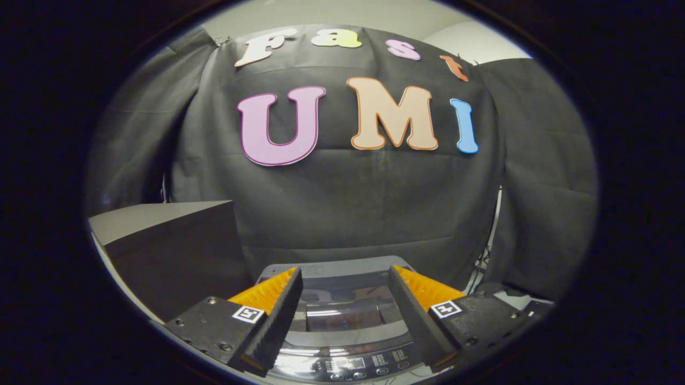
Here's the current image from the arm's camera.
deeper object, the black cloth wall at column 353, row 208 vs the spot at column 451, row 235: spot at column 451, row 235
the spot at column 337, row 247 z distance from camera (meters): 0.233
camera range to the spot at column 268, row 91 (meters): 0.177
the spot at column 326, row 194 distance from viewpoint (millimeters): 218
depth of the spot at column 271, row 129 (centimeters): 19.3
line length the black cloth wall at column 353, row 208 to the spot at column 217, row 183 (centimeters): 19.3
